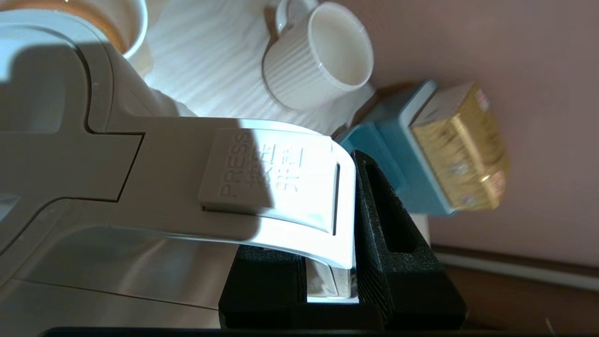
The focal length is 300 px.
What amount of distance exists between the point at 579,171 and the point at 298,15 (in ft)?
1.301

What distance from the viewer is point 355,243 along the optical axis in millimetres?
92

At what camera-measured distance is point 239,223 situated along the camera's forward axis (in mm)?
73

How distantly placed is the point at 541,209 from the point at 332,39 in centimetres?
42.5

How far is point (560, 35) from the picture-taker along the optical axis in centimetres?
28.0

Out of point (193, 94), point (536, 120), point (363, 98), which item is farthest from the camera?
point (363, 98)

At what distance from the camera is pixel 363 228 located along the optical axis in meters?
0.087

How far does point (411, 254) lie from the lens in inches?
3.10

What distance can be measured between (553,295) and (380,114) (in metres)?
0.531

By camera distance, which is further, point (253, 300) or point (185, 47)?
point (185, 47)

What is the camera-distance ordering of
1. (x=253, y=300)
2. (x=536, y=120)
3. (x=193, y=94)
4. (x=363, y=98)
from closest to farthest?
(x=253, y=300) → (x=193, y=94) → (x=536, y=120) → (x=363, y=98)

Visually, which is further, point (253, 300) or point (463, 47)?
point (463, 47)

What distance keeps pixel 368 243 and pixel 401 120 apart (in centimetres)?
30.7

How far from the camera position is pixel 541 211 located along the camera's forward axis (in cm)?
47.8

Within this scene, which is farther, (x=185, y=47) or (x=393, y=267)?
(x=185, y=47)

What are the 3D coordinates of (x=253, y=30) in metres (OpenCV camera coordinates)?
(-0.051, -0.152, 0.330)

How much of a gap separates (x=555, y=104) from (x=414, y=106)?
0.483ft

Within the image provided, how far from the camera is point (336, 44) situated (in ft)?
1.140

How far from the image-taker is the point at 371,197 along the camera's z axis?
0.092 meters

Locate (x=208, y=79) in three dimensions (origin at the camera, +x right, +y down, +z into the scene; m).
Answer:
(-0.089, -0.088, 0.294)

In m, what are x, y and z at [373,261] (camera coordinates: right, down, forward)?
(0.019, 0.024, 0.079)

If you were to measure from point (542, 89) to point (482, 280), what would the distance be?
57.2 centimetres

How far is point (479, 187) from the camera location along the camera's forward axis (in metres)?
0.357
